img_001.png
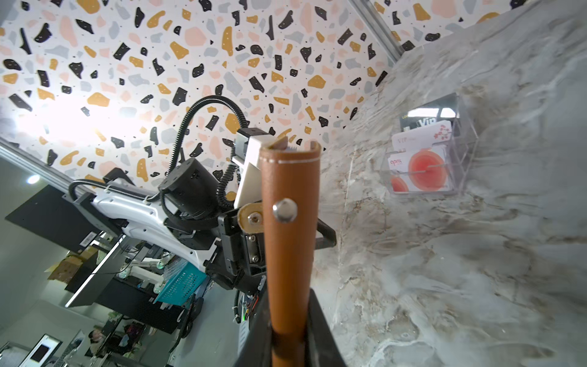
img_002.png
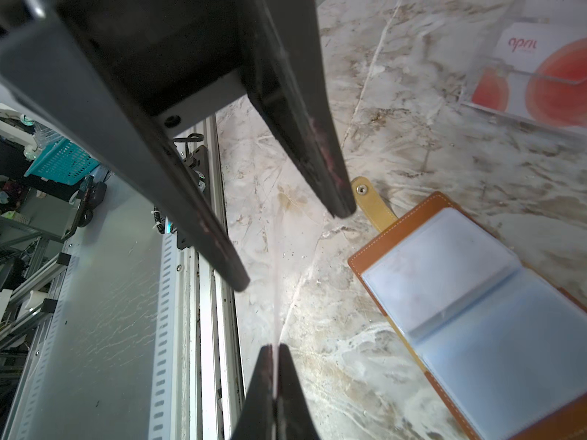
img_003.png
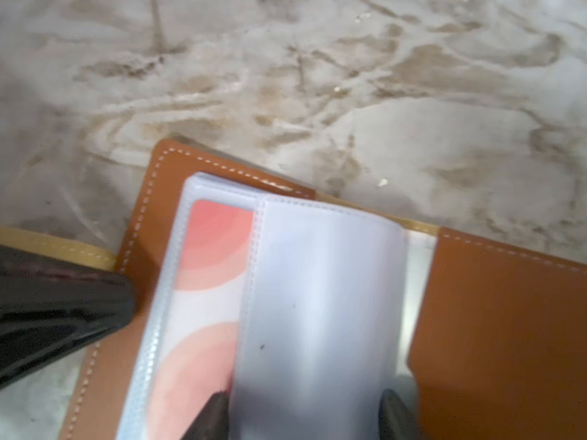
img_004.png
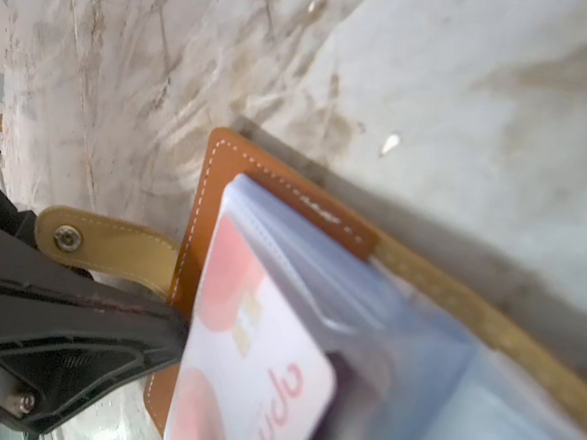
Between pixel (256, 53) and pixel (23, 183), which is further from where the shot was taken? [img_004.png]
pixel (23, 183)
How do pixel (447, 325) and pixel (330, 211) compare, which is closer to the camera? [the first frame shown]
pixel (447, 325)
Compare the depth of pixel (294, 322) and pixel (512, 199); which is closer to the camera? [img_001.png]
pixel (294, 322)
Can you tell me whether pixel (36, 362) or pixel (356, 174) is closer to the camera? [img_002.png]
pixel (356, 174)
